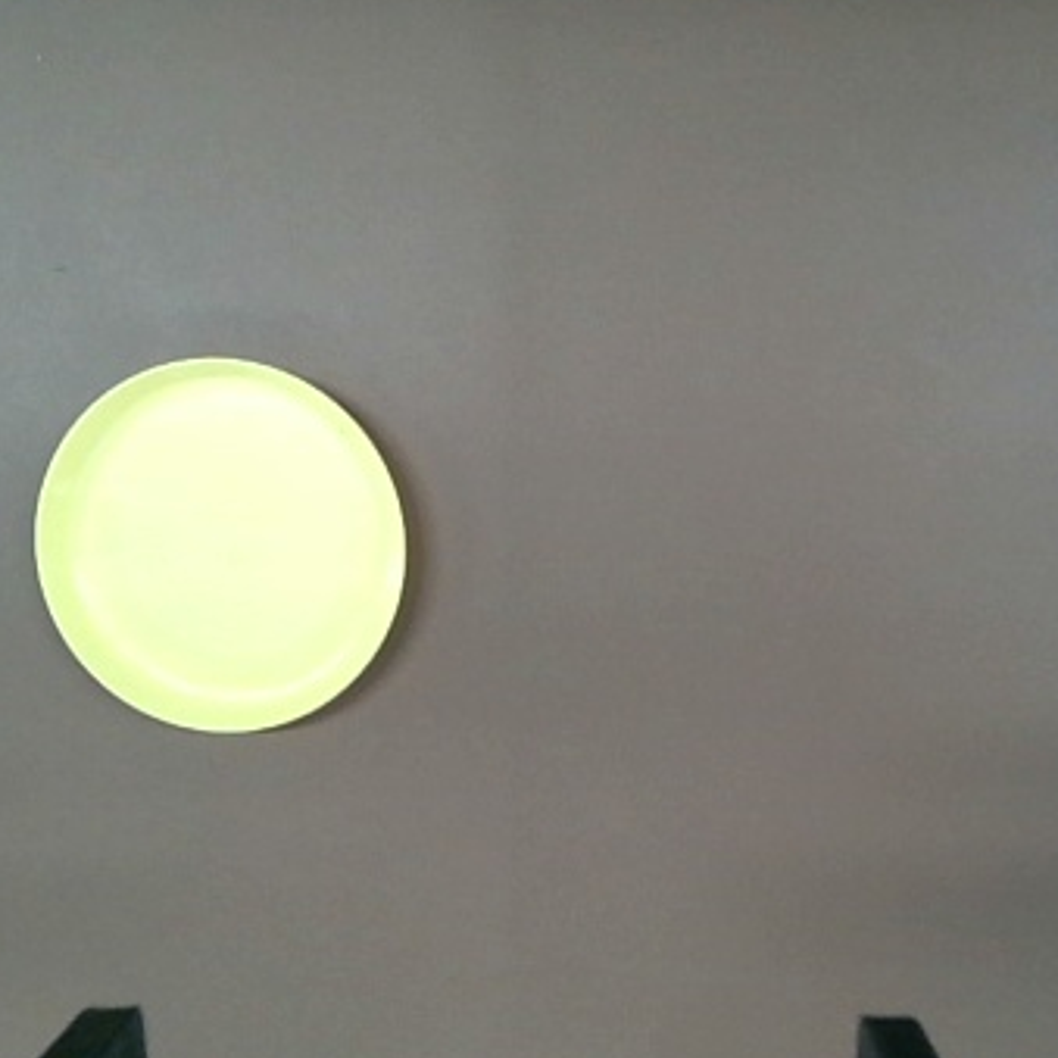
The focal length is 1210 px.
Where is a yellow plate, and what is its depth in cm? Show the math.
Pixel: (223, 532)
Edges: (87, 411), (354, 678)
Span in the image = √((354 − 87)² + (678 − 411)²) = 378 px
Actual span ≈ 18.6 cm
Depth = focal length × actual span ÷ span in the image = 1210 × 18.6 ÷ 378 = 59.5 cm
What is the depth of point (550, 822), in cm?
62.3
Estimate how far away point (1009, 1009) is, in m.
0.624
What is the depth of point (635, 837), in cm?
62.2
